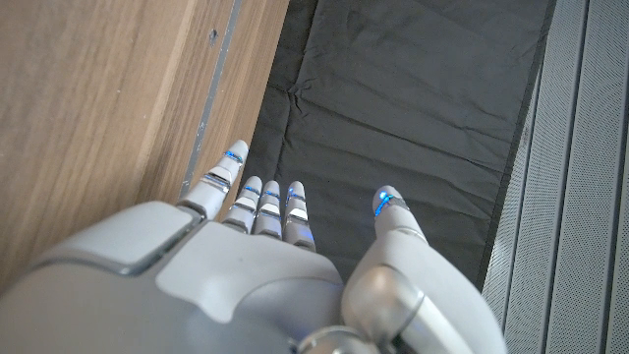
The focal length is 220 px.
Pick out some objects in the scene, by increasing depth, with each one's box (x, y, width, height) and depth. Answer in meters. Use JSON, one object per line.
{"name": "brown wooden panel", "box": [137, 0, 97, 203], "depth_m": 0.199}
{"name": "brown wooden panel", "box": [193, 0, 96, 182], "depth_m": 0.350}
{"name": "black fabric sheet", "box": [243, 0, 304, 284], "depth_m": 0.699}

